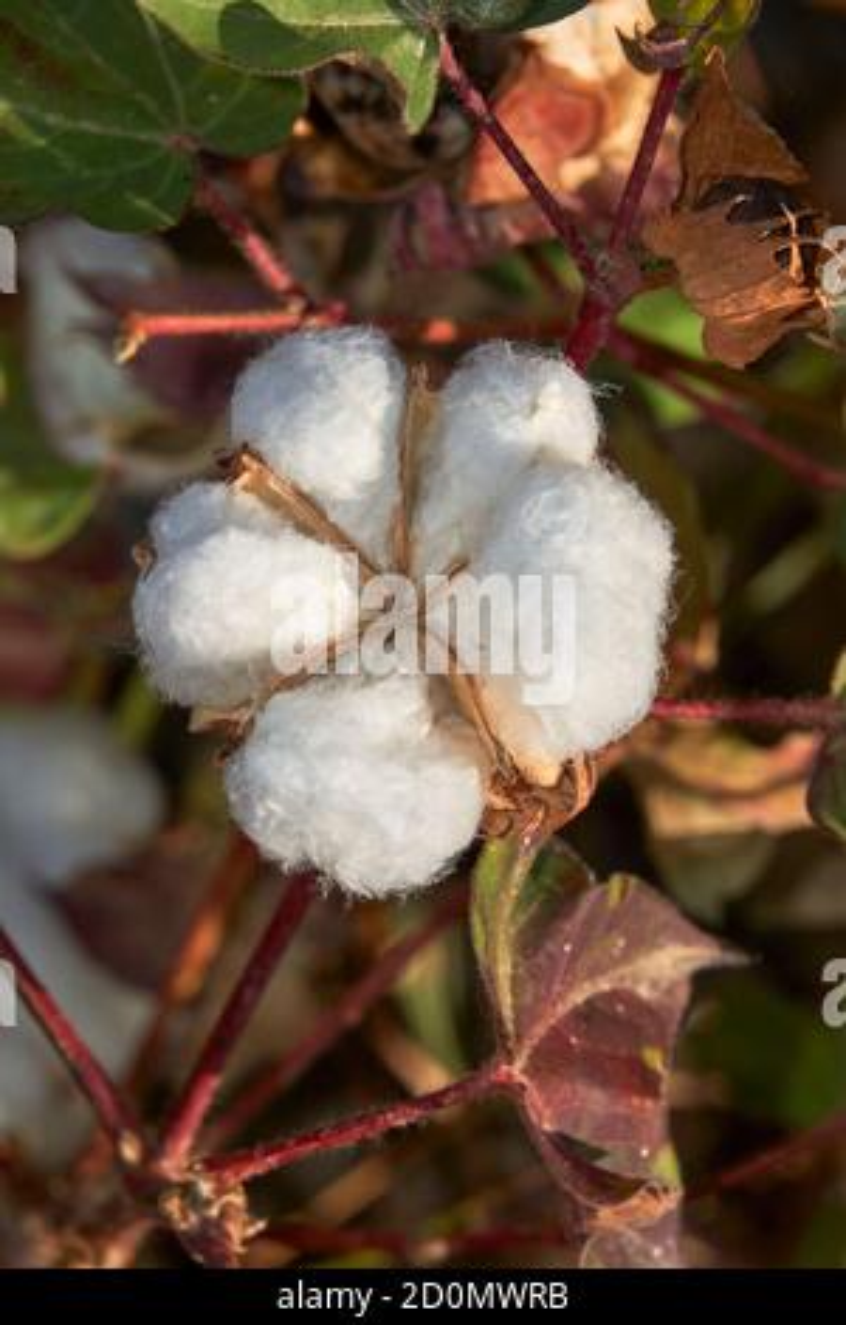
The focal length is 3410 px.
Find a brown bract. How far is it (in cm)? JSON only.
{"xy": [740, 226], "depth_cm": 46.7}
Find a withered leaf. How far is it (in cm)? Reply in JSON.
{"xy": [590, 1021], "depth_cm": 50.5}
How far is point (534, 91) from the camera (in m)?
0.533
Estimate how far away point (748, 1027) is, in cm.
65.6
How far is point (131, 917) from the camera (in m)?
0.650
